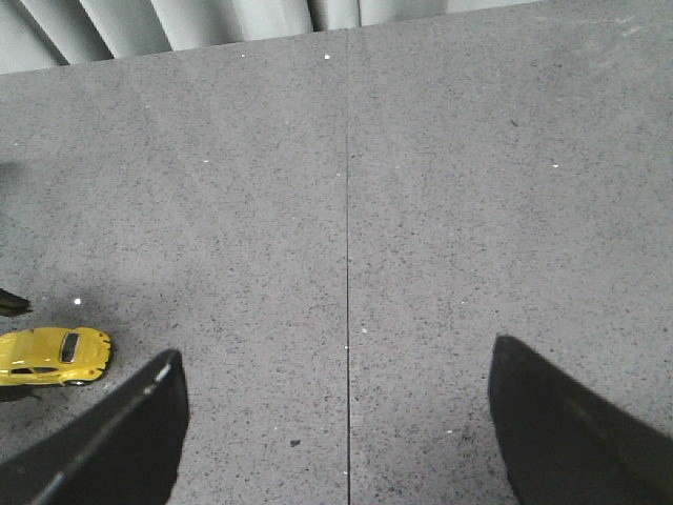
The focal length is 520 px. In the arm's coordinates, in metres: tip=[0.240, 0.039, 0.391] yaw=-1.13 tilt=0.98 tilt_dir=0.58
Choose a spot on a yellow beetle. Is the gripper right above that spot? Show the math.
Yellow beetle: pixel (38, 357)
Spot straight below the gripper: below the picture
Error right in the picture: about -0.294 m
Error up in the picture: about 0.121 m
Picture right, in the arm's axes = (cos(yaw), sin(yaw)) = (cos(-1.13), sin(-1.13)) = (0.427, -0.904)
Picture up, in the arm's axes = (-sin(yaw), cos(yaw)) = (0.904, 0.427)
Move = error right * picture right + error up * picture up = -0.294 * (0.427, -0.904) + 0.121 * (0.904, 0.427) = (-0.016, 0.317) m
Target = tip + move = (0.240, 0.039) + (-0.016, 0.317) = (0.224, 0.356) m
Distance to move = sqrt((-0.016)^2 + 0.317^2) = 0.317 m
Lined up (within 0.02 m)? 0.317 >= 0.02, so no
